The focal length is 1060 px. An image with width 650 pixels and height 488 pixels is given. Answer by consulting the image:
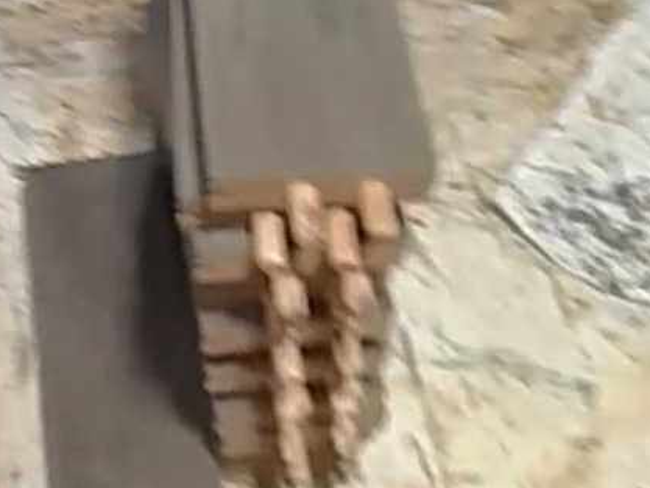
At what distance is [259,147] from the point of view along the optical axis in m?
0.31

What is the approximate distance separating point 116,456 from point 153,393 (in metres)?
0.03

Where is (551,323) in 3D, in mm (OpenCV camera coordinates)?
(110, 38, 536)

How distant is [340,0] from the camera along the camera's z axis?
0.34 m

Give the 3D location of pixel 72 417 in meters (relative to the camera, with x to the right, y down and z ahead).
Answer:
(-0.104, 0.071, 0.442)

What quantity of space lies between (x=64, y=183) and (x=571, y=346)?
25.8 cm

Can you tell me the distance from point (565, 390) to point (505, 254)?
3.02 inches

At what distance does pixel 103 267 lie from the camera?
48.5 centimetres

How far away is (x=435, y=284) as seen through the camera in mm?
542

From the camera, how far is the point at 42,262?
48.2 cm

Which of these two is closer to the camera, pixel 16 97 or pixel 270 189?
pixel 270 189

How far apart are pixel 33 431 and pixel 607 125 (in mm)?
352

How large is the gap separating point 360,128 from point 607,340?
27.1cm

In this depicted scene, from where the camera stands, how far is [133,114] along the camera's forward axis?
588 mm

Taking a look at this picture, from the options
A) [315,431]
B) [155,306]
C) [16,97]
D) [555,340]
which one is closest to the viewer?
[315,431]

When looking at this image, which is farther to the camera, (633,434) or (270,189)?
(633,434)

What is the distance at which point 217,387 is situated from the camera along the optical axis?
1.278 feet

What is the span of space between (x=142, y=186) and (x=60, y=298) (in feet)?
0.25

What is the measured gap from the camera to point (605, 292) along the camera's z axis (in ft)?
1.80

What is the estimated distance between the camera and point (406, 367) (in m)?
0.52

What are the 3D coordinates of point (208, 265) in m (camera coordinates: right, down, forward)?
(-0.035, 0.006, 0.322)

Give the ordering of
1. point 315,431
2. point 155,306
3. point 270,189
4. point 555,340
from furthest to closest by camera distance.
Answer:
point 555,340 > point 155,306 > point 315,431 > point 270,189

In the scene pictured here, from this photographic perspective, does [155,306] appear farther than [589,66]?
No
